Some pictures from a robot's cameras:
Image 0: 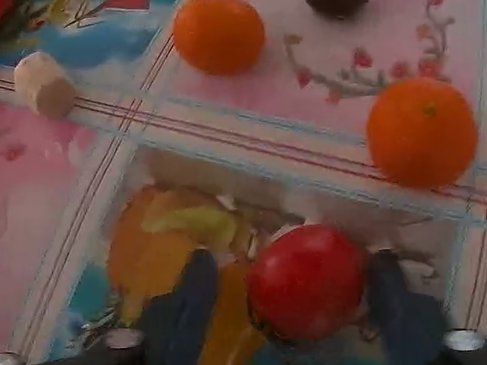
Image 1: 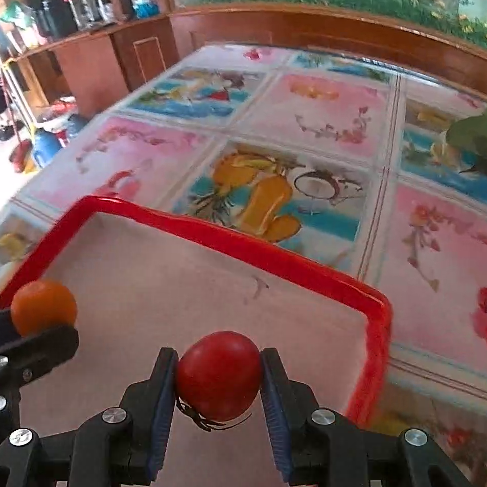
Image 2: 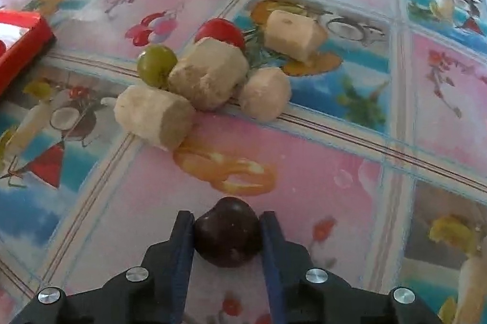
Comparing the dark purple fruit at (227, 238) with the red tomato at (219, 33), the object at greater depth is the red tomato.
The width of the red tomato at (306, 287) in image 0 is 3 centimetres.
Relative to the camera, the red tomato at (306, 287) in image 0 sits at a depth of 10 centimetres.
